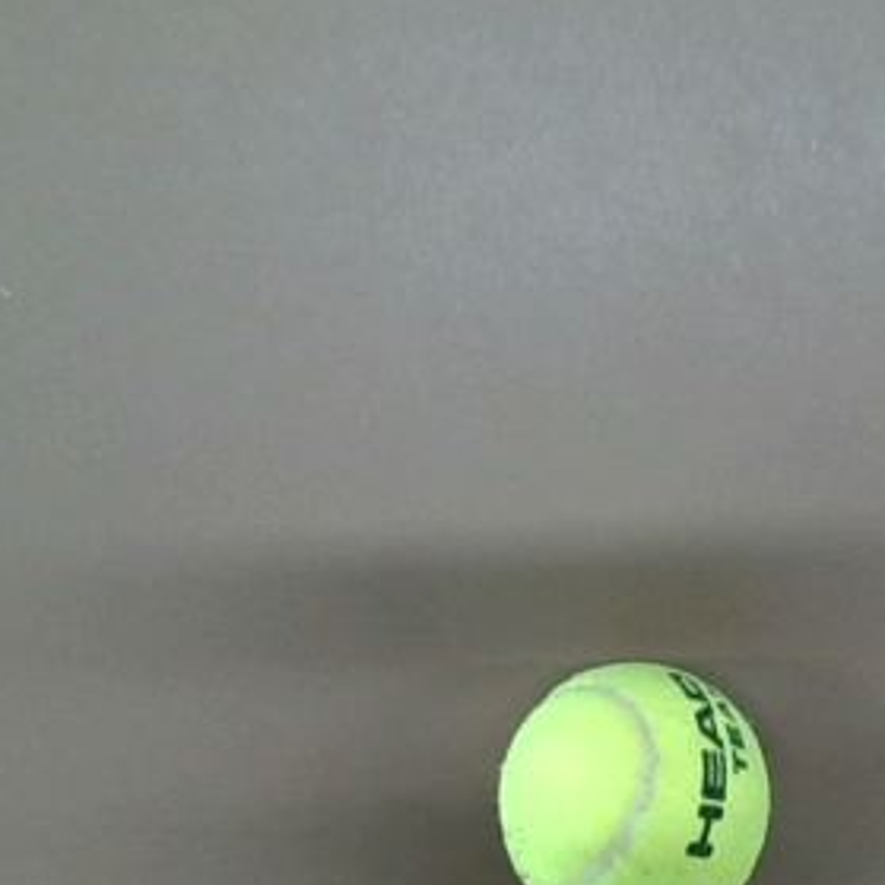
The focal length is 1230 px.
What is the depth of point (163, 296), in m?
0.311
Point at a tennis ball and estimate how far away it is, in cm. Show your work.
Position in the image: (635, 769)
Edges: (499, 802), (769, 802)
Size in the image = 769 - 499 = 270 px
Actual size ≈ 6.4 cm
Distance from the camera = focal length · actual size / size in the image = 1230 · 6.4 / 270 = 29.2 cm
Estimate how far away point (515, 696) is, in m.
0.328
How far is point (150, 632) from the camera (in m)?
0.326
